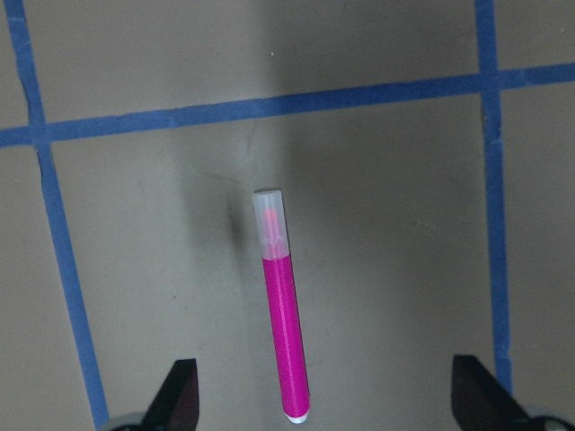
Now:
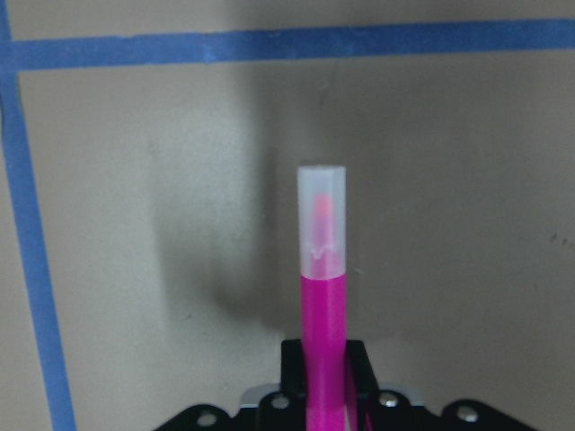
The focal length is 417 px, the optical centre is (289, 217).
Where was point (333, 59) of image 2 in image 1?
[253, 119]
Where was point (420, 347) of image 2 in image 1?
[334, 306]
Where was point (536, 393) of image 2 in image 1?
[420, 334]
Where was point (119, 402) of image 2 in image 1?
[130, 361]
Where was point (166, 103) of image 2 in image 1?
[147, 155]
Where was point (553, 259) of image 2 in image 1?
[417, 238]
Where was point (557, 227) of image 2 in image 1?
[416, 216]
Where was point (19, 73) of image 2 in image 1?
[51, 143]
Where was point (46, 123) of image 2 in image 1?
[70, 174]
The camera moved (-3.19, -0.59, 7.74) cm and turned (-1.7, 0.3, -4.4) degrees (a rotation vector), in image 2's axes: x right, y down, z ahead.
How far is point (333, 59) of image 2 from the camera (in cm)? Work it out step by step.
Match in image 1: (253, 119)
Lens distortion: small
Without the rotation = (253, 119) rotated by (1.7, -0.3, 4.4) degrees = (259, 103)
Parallax in x = 259 - 333 = -74 px
Pixels from centre = 259 - 289 = -30 px
Depth = (focal length * move right - pixels from centre * move ahead) / parallax = (417 * (-3.19) - (-30) * 7.74) / (-74) = (-1330.23 - (-232.2)) / (-74) = -1098.03 / (-74) = 14.8 cm
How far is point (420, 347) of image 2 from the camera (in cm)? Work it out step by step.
Match in image 1: (334, 306)
Lens distortion: small
Without the rotation = (334, 306) rotated by (1.7, -0.3, 4.4) degrees = (325, 296)
Parallax in x = 325 - 420 = -95 px
Pixels from centre = 325 - 289 = 36 px
Depth = (focal length * move right - pixels from centre * move ahead) / parallax = (417 * (-3.19) - 36 * 7.74) / (-95) = (-1330.23 - 278.64) / (-95) = -1608.87 / (-95) = 16.9 cm
